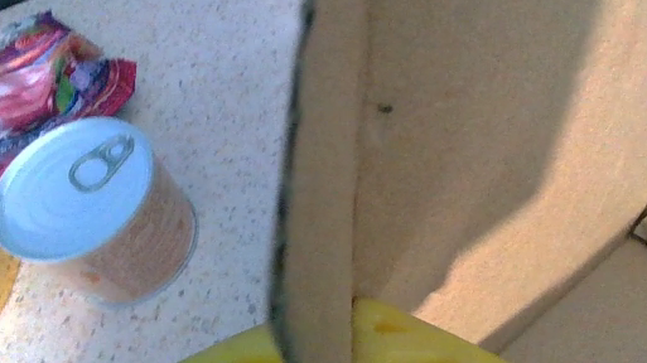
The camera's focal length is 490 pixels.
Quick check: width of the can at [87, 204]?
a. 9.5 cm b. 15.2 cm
a. 9.5 cm
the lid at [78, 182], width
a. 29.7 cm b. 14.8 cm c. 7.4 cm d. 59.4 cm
c. 7.4 cm
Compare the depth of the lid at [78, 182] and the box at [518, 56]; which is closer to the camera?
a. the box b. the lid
a. the box
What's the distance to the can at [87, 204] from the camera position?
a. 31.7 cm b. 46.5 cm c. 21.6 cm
c. 21.6 cm
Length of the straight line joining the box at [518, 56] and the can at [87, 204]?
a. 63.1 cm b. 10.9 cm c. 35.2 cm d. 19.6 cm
d. 19.6 cm
